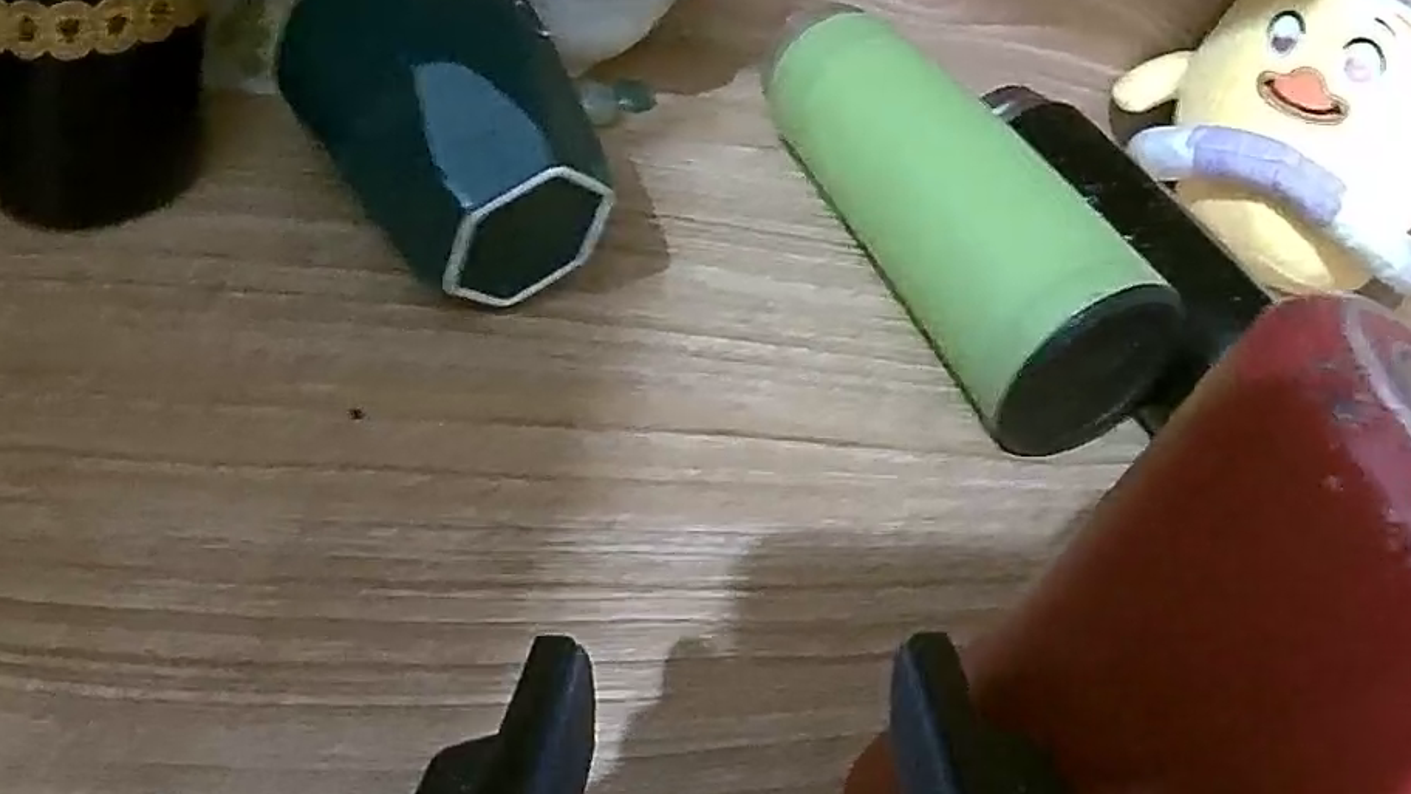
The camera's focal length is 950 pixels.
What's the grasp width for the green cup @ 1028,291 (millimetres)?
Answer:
Something like 60 millimetres.
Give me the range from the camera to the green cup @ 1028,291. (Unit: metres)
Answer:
About 0.241 metres.
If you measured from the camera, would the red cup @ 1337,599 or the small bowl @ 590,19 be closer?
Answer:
The red cup is closer.
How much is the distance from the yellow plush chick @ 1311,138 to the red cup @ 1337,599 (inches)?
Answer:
They're about 15.8 inches apart.
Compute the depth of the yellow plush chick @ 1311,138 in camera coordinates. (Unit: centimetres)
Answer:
Its depth is about 37.8 centimetres.
